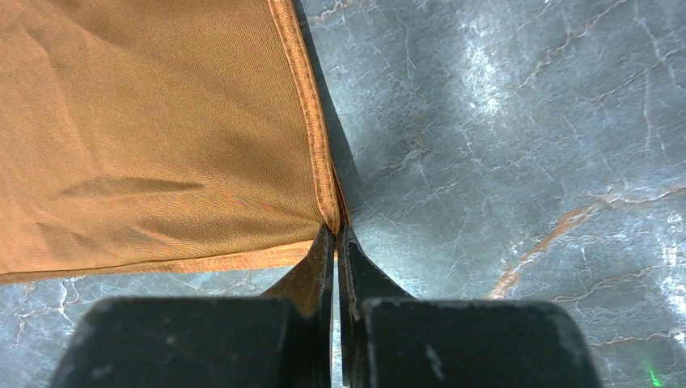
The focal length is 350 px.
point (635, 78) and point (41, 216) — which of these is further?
point (41, 216)

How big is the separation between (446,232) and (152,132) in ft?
0.435

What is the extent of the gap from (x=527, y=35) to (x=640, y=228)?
0.285 ft

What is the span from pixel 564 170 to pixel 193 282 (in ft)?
0.620

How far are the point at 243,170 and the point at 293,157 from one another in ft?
0.078

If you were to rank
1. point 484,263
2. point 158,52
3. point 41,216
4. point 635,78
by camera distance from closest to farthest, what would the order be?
1. point 635,78
2. point 158,52
3. point 484,263
4. point 41,216

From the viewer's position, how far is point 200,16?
0.123 m

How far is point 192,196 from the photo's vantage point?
161 mm

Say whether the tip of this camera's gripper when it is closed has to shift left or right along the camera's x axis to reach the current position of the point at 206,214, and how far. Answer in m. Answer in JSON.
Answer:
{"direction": "left", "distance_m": 0.062}

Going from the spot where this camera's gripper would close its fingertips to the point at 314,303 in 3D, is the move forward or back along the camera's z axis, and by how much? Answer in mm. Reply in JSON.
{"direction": "back", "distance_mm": 76}

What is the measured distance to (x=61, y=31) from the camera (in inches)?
5.33

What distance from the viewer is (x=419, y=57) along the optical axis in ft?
0.386

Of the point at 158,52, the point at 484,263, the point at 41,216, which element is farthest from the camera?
the point at 41,216

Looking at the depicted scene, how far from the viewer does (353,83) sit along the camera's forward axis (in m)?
0.126

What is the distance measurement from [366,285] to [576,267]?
0.111 meters

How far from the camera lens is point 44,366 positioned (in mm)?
294

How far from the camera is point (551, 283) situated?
152 millimetres

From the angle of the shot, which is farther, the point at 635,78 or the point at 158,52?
the point at 158,52

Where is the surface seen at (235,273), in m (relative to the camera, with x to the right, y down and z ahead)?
(-0.057, 0.042, 0.186)

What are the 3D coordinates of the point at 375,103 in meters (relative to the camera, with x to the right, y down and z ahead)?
(0.013, -0.034, 0.128)

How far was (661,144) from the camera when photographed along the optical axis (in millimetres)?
116

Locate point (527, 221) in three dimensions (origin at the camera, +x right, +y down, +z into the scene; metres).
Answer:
(0.075, 0.011, 0.140)

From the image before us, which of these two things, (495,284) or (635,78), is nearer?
(635,78)

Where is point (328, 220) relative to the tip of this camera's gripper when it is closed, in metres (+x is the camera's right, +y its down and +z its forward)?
(-0.004, -0.006, 0.004)

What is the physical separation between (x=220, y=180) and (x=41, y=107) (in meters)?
0.086

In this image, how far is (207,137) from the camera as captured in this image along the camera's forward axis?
0.145 metres

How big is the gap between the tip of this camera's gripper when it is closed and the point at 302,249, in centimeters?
2.5
